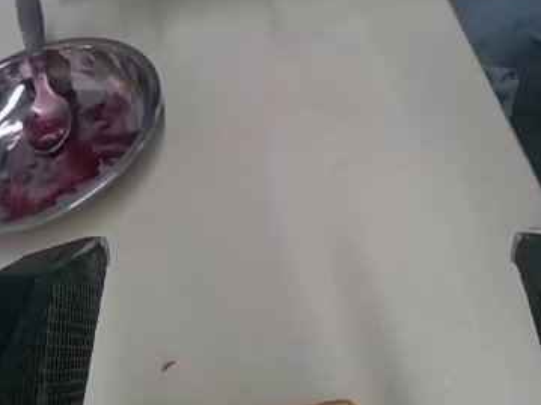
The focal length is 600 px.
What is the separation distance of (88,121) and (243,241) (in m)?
0.124

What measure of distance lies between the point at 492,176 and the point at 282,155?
9.8cm

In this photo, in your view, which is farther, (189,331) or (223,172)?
(223,172)

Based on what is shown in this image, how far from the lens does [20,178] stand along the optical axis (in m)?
0.313

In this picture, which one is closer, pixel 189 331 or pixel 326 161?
pixel 189 331

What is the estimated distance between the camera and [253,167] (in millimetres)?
296

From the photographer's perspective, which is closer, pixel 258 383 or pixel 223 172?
pixel 258 383

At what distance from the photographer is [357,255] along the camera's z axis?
10.03 inches

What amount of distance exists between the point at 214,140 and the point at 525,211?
0.153 m

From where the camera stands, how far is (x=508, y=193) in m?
0.262

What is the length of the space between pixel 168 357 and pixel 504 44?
27.97 inches

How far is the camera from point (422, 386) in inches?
8.49

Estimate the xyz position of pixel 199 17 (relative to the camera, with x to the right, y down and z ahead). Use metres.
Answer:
(-0.046, -0.119, 0.384)

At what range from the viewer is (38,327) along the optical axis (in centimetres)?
7.1

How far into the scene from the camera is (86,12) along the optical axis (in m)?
0.413

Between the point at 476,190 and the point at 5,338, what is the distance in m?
0.235

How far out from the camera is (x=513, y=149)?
10.89 inches

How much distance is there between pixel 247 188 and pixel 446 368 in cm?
12.3

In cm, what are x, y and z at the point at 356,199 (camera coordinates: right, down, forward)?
(3.9, -0.1, 27.3)

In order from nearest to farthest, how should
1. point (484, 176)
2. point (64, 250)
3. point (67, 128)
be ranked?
point (64, 250) → point (484, 176) → point (67, 128)

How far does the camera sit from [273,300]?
249mm

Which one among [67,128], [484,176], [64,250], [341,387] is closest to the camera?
[64,250]

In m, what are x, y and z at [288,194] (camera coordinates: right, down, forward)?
(0.008, -0.003, 0.282)
